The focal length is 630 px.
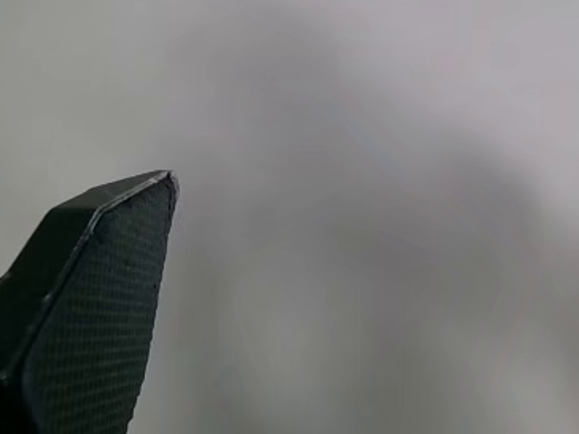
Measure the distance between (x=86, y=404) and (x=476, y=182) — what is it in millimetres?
141

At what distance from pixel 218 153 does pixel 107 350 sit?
0.337ft

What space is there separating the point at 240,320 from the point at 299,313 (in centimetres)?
1.5

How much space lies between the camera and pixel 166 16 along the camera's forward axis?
0.190 metres

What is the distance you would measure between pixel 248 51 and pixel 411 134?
2.20 inches

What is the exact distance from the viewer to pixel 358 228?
172 millimetres

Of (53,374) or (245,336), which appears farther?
(245,336)

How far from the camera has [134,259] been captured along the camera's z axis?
0.086m

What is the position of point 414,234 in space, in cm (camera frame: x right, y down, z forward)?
(3.5, 0.5, 17.4)

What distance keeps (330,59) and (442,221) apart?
0.062 meters

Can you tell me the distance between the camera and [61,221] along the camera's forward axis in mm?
74

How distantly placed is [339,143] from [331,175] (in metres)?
0.011

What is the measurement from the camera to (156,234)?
96 millimetres

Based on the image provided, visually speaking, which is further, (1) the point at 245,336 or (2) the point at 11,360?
(1) the point at 245,336

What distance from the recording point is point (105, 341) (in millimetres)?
75

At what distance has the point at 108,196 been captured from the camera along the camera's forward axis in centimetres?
8.3

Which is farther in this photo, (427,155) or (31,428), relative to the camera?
(427,155)

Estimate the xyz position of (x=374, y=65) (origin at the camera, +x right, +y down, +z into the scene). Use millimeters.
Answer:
(28, -49, 197)

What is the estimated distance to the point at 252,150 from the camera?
176mm

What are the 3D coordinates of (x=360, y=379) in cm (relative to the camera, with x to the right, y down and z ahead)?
(1.7, 3.9, 15.4)

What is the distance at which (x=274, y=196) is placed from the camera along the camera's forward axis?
0.560 feet
